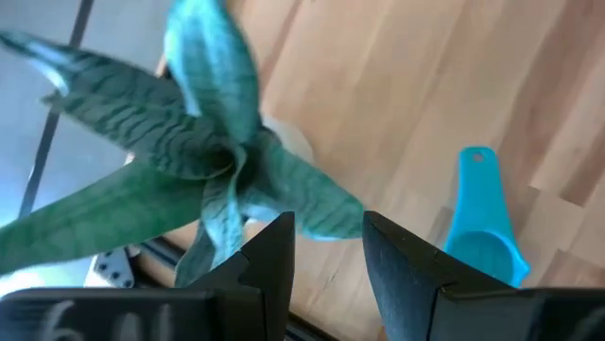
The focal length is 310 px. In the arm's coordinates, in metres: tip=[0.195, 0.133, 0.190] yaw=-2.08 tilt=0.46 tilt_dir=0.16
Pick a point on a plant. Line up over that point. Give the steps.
Plant: at (215, 169)
Spot straight below the gripper: (376, 193)
Error right in the picture ~ -0.096 m
Error up in the picture ~ 0.023 m
Picture right, in the arm's axes = (cos(yaw), sin(yaw)) = (cos(-2.08), sin(-2.08)) = (-0.487, -0.873)
Picture up, in the arm's axes = (-sin(yaw), cos(yaw)) = (0.873, -0.487)
Move = error right * picture right + error up * picture up = -0.096 * (-0.487, -0.873) + 0.023 * (0.873, -0.487) = (0.067, 0.073) m
Goal = tip + move = (0.195, 0.133) + (0.067, 0.073) = (0.262, 0.206) m
Distance to move = sqrt(0.067**2 + 0.073**2) = 0.099 m
Lined up before moving (within 0.02 m)? 0.099 >= 0.02, so no
